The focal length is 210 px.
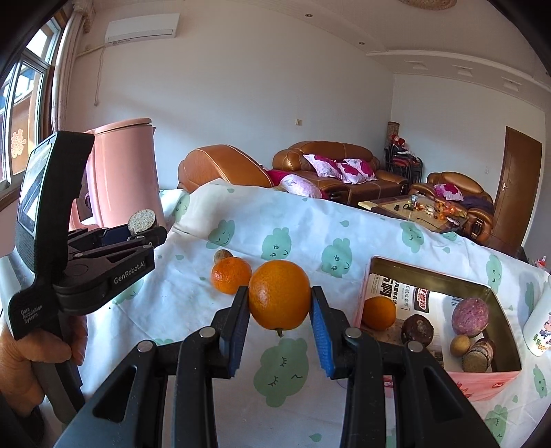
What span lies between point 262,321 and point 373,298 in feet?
0.463

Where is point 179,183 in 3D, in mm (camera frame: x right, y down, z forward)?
(-965, -531, 1880)

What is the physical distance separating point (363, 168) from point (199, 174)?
2.340 m

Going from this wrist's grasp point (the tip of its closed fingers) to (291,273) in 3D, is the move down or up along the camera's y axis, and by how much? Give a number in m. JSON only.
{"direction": "up", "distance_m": 0.018}

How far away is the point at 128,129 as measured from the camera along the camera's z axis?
217 millimetres

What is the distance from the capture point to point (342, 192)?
2.134 meters

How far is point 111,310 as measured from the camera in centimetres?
17.3

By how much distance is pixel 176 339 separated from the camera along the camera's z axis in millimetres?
169

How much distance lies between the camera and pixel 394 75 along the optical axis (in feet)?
10.069

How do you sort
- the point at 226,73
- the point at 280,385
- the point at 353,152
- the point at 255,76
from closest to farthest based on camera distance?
the point at 280,385 → the point at 226,73 → the point at 255,76 → the point at 353,152

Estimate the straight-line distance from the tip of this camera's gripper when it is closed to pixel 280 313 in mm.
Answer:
30

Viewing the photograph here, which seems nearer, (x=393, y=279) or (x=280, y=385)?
(x=280, y=385)

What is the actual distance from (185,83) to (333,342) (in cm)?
245.1

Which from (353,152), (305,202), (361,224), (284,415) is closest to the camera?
(284,415)

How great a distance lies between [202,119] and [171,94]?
0.462 meters

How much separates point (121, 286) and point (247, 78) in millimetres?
2634

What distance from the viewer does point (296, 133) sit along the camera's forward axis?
2631 millimetres

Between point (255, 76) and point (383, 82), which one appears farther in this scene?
point (383, 82)

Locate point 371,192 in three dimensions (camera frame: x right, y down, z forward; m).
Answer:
(1.157, -0.561, 2.403)

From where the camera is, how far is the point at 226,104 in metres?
1.969

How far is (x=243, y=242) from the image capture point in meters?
0.332

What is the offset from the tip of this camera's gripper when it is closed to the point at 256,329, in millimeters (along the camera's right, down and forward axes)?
(-23, 53, 63)

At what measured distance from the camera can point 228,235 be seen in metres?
0.340

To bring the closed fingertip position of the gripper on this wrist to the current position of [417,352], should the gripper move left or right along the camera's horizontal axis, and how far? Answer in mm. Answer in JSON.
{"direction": "right", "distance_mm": 50}

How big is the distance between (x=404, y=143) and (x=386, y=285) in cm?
439.6

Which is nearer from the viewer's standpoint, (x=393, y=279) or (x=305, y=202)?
(x=393, y=279)

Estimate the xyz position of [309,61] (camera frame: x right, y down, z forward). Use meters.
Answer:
(0.447, -2.470, 2.194)
